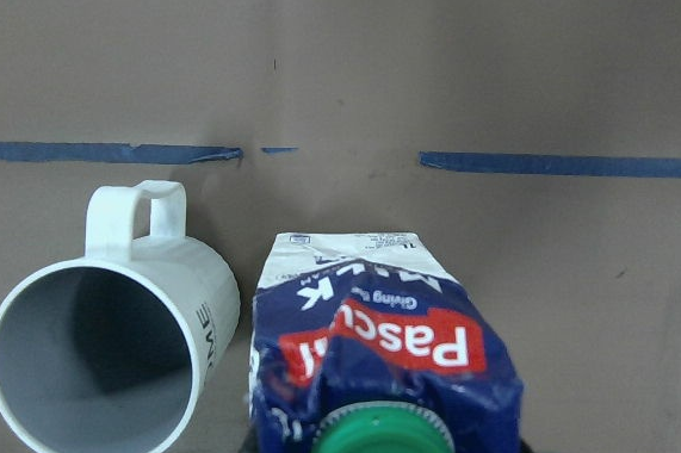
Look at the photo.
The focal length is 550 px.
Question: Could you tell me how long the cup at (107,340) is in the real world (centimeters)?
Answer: 11.5 centimeters.

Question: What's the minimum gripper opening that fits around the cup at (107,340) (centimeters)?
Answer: 7.2 centimeters.

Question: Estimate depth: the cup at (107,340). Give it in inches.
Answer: 11.1 inches.

